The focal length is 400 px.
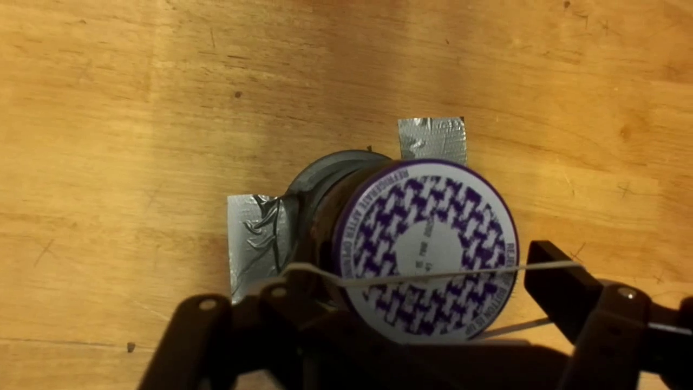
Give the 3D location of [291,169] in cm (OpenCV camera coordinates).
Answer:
(-3.7, -1.8, 25.9)

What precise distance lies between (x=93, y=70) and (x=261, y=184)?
0.120 metres

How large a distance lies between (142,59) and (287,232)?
0.454 ft

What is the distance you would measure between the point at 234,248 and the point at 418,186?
0.507 ft

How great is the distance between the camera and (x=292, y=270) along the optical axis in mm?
129

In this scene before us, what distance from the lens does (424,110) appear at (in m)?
0.275

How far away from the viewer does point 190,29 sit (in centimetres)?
25.0

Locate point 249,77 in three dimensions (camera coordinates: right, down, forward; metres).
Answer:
(-0.063, -0.076, 0.255)

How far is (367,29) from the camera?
0.883 feet

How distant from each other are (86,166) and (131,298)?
0.084 m

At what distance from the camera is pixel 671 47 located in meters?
0.309

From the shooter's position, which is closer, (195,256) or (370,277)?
(370,277)

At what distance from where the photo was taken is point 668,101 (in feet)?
1.012

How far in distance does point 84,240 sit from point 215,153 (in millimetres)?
92

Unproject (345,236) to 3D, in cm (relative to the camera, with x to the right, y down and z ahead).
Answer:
(-0.1, 1.3, 13.2)

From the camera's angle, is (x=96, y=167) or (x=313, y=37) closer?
(x=96, y=167)

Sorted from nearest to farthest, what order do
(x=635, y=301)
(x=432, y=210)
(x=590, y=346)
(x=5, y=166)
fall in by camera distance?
(x=590, y=346) → (x=635, y=301) → (x=432, y=210) → (x=5, y=166)

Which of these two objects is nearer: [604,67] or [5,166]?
[5,166]

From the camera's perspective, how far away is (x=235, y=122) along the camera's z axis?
0.831ft

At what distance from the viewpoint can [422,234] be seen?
5.39 inches

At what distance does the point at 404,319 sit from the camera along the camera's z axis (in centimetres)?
13.5

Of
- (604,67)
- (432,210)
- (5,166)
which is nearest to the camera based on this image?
(432,210)

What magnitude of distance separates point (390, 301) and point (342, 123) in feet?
0.515
